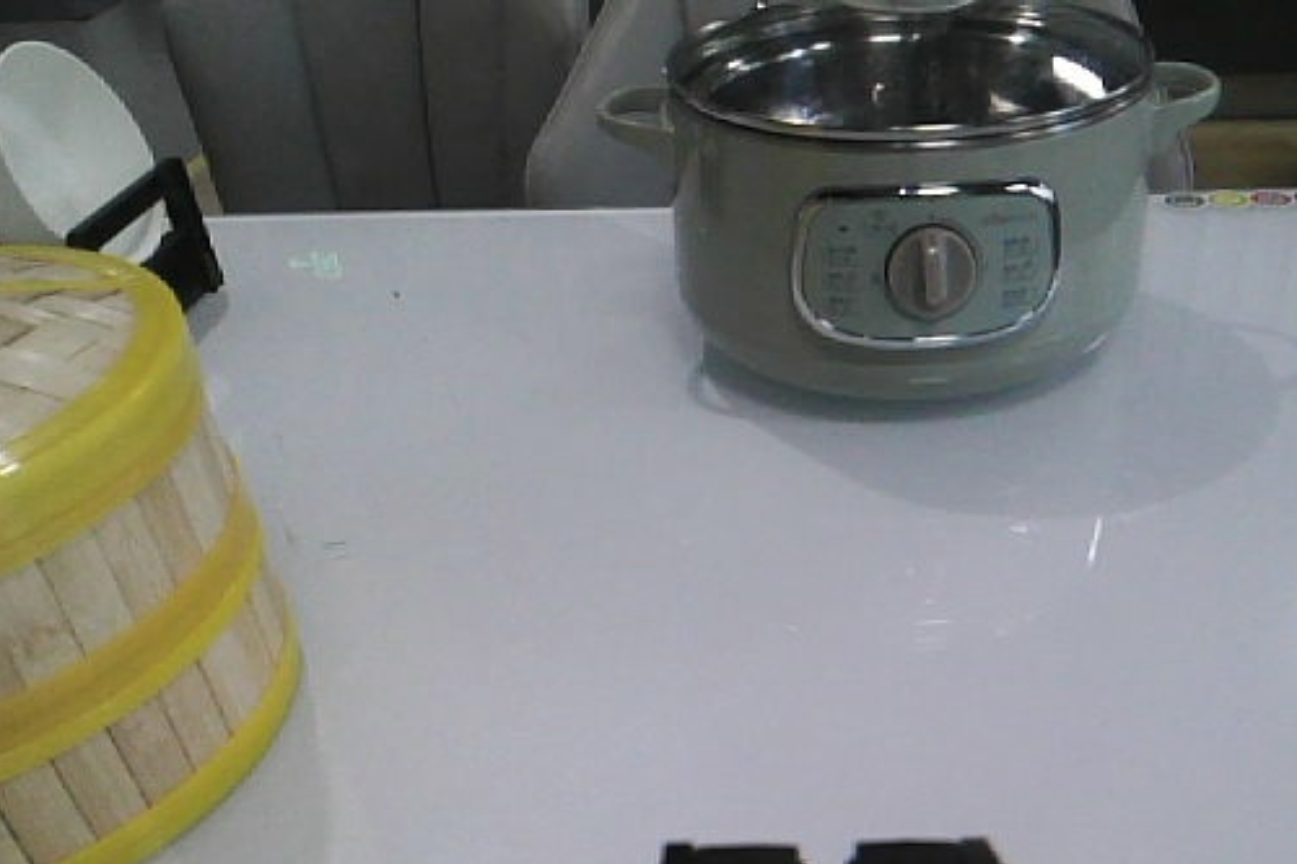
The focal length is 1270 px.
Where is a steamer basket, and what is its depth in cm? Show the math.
Position in the image: (143, 642)
Opposite edges: (145, 273), (145, 857)
Size in pixels = 857 - 273 = 584 px
Actual size ≈ 19.9 cm
Depth = focal length · actual size / size in pixels = 1270 · 19.9 / 584 = 43.3 cm
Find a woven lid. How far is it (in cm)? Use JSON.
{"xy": [99, 395], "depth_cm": 38.4}
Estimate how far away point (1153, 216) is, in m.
0.828
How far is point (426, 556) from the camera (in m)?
0.552
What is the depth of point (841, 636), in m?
0.495
